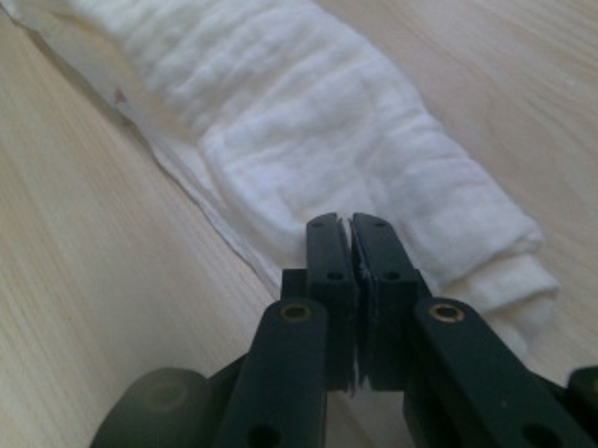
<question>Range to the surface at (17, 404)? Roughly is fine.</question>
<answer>~11 centimeters.</answer>
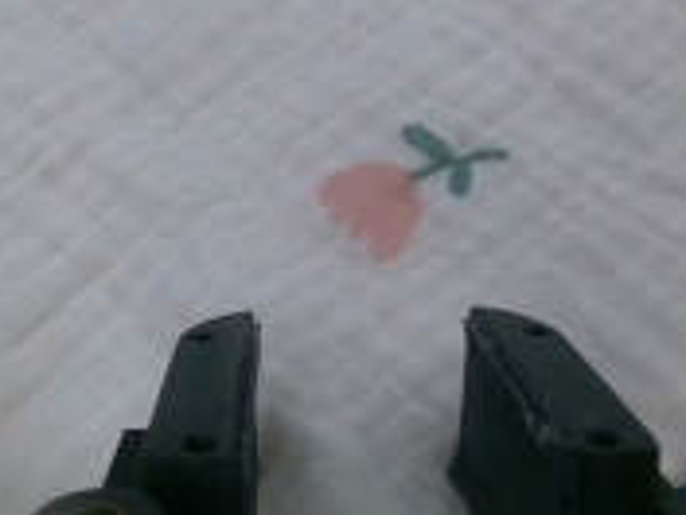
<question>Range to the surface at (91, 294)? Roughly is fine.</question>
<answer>~14 centimeters.</answer>
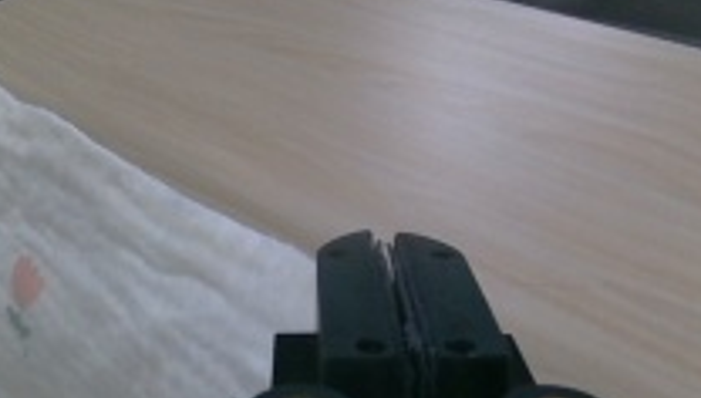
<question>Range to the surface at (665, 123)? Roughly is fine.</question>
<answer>~36 centimeters.</answer>
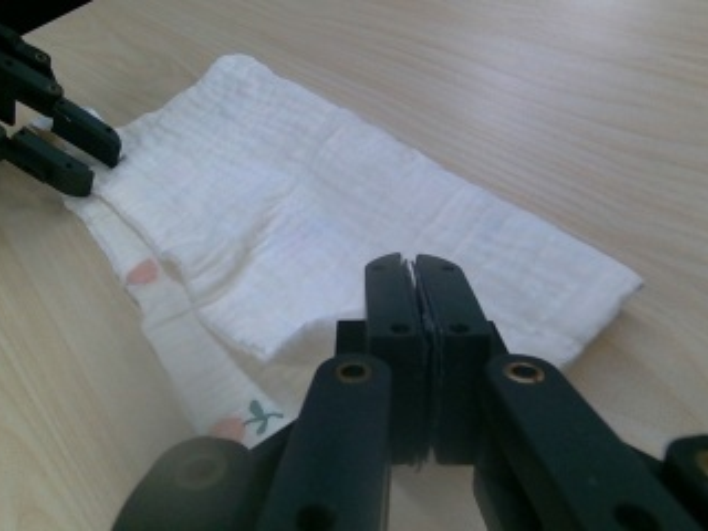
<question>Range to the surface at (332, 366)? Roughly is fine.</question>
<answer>~7 centimeters.</answer>
